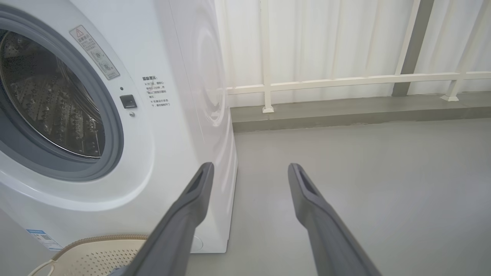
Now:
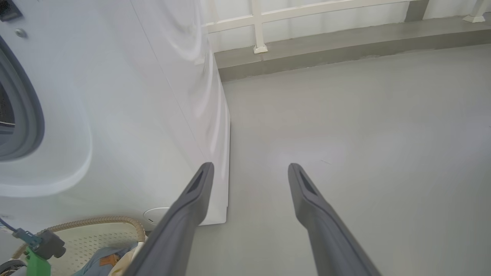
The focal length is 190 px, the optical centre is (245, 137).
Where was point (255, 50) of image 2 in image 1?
[263, 110]
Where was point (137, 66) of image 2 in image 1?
[192, 136]
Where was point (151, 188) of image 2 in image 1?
hidden
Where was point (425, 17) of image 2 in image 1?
[409, 93]
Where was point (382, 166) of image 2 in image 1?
[360, 219]
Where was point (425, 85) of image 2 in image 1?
[405, 152]
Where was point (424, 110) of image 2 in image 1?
[401, 174]
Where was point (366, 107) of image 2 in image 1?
[352, 167]
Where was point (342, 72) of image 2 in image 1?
[335, 135]
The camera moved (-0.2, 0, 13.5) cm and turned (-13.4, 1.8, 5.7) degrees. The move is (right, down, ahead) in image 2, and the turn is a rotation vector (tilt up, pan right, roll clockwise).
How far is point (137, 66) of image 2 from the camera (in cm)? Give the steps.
Same point in image 1: (192, 136)
Lens distortion: small
Without the rotation = (192, 136) rotated by (13.4, -1.8, -5.7) degrees = (182, 96)
Disparity in x = 182 - 137 = 45 px
Pixels from centre = 182 - 245 = -63 px
Depth = (focal length × move right - pixels from centre × move ahead) / disparity = (190 × (-0.2) - (-63) × 13.5) / 45 = (-38 - (-850.5)) / 45 = 812.5 / 45 = 18.1 cm
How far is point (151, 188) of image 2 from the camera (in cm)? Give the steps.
Same point in image 1: hidden, so can't triangulate
Estimated depth ≈ 30.0 cm
